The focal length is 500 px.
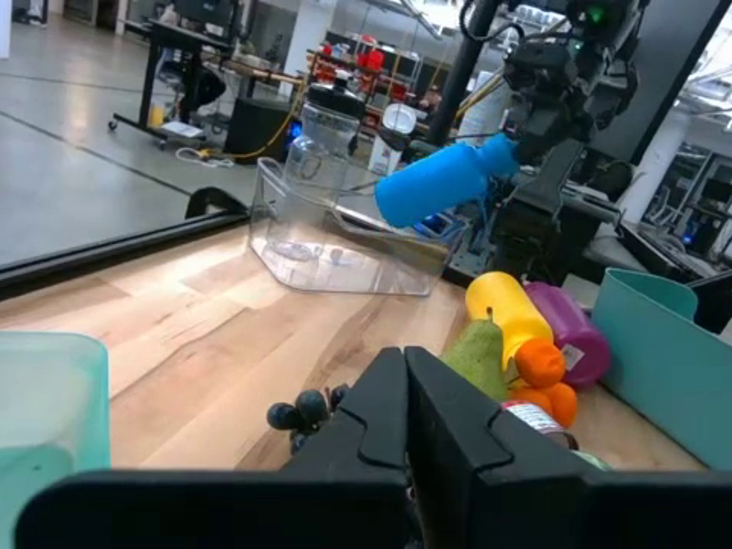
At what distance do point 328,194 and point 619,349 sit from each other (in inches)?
14.61

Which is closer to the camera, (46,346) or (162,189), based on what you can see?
(46,346)

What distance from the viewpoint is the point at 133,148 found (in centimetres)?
365.7

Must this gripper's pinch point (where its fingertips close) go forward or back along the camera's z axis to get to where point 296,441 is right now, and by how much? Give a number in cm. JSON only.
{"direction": "forward", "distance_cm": 20.7}

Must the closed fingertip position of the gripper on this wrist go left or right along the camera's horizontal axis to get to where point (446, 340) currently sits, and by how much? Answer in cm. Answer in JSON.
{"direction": "right", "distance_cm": 7.8}

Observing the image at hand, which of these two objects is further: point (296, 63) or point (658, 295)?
point (296, 63)

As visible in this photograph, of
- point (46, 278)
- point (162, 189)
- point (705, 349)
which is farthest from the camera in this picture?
point (162, 189)

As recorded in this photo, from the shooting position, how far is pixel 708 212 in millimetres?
4448

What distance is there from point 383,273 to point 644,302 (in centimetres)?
28.9

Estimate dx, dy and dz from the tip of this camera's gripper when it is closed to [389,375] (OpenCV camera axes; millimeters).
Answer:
(-4, -2, -20)

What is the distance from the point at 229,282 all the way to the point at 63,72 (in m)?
5.553

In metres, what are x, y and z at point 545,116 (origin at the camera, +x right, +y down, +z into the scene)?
(0.203, -0.179, 0.561)

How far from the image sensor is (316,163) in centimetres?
54.3

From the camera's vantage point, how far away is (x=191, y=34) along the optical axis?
3.809 metres

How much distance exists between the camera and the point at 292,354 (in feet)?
1.370

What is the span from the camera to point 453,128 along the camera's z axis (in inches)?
47.27

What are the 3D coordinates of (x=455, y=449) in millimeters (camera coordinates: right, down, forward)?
(12, 24, 68)

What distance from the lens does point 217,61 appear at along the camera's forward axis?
4.126 meters

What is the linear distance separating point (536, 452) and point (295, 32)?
5.044 m

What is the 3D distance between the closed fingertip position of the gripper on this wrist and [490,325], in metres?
0.338

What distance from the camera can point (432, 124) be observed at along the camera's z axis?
1173 mm

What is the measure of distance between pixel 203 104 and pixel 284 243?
4231 millimetres

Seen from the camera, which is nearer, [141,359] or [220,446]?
[220,446]

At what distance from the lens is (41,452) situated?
26.7 cm

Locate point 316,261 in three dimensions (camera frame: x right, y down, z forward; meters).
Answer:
(-0.055, -0.014, 0.551)

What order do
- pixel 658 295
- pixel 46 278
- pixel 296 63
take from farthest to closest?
pixel 296 63, pixel 658 295, pixel 46 278

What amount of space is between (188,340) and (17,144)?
3.531 meters
